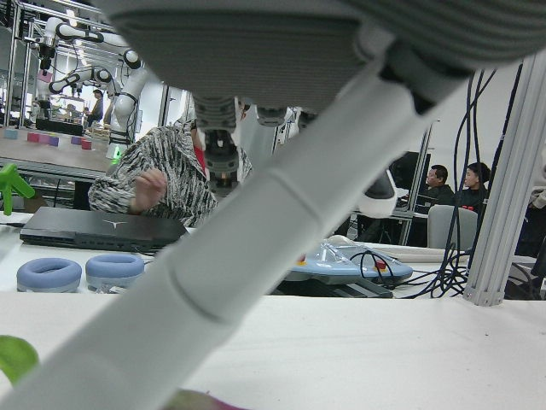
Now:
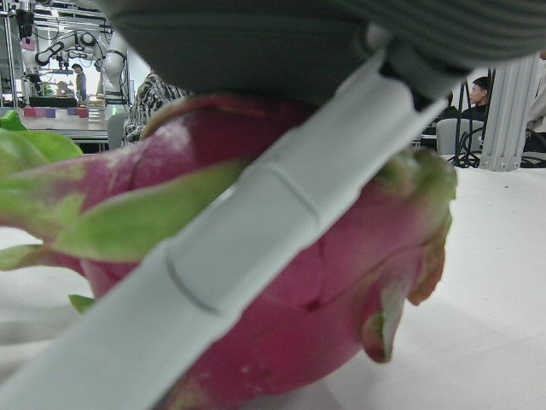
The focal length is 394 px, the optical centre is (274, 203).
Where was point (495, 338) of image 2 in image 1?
out of view
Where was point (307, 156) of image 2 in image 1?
moved
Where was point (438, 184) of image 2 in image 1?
out of view
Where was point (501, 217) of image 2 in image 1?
[476, 394]
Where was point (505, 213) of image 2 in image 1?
[481, 385]
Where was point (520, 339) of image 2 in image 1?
out of view
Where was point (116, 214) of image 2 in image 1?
out of view
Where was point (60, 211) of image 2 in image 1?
out of view
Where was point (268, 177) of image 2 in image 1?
moved
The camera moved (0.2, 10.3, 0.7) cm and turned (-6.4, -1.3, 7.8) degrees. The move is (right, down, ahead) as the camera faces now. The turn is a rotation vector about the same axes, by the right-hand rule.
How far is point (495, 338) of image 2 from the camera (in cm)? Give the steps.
In image 1: out of view, so can't triangulate
Estimated depth ≈ 18.3 cm
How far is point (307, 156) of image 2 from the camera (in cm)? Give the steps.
In image 1: it moved, so can't triangulate
Estimated depth ≈ 7.4 cm
